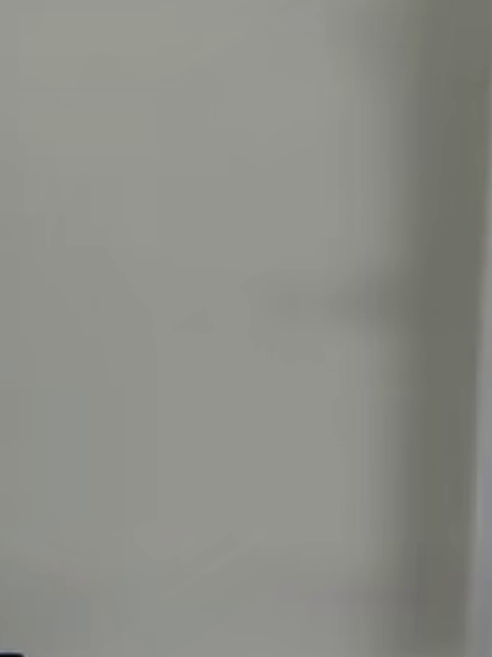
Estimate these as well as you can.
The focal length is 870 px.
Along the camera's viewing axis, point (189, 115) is 249 mm out.
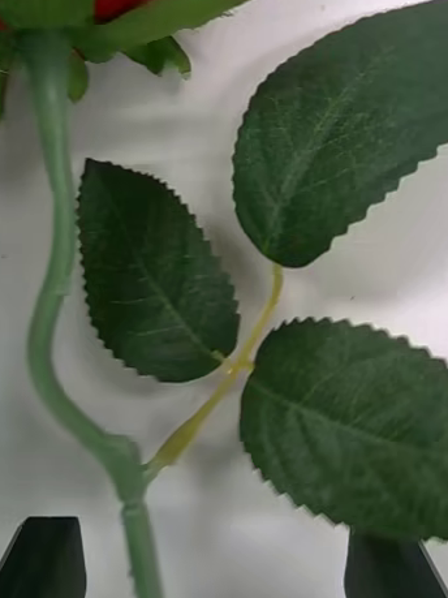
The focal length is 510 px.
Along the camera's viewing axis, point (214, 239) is 115 mm out.
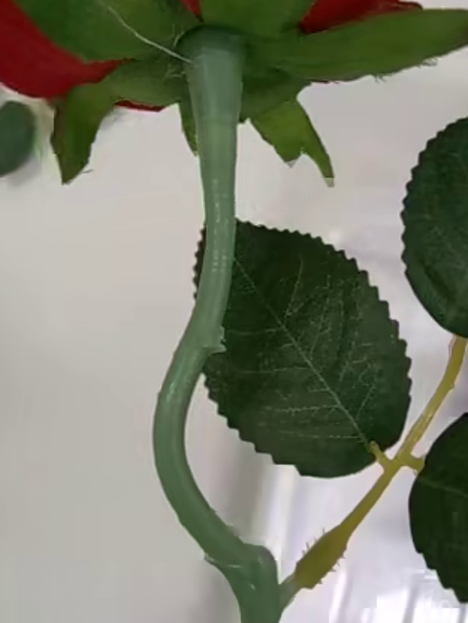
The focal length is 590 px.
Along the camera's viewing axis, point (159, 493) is 381 mm out.
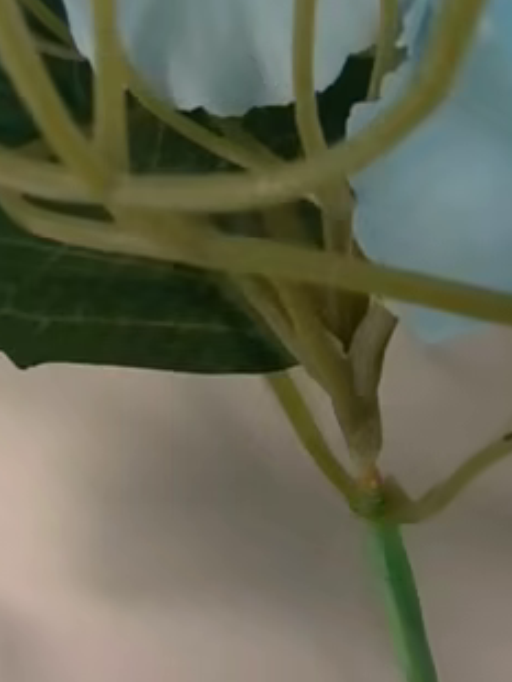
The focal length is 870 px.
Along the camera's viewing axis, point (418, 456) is 118 mm out.
